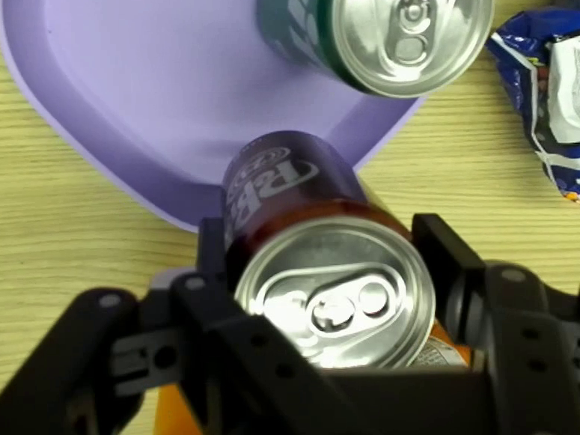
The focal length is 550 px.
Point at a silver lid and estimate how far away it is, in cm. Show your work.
Location: (336, 278)
Opposite edges: (276, 235), (420, 349)
Size in the image = √((420 - 276)² + (349 - 235)²) = 184 px
Real size ≈ 4.8 cm
Distance = focal length · real size / size in the image = 550 · 4.8 / 184 = 14.3 cm
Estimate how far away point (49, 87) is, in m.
0.26
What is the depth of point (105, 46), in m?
0.26
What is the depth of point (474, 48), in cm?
17.5
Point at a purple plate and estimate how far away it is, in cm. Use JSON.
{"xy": [150, 75], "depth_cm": 27.0}
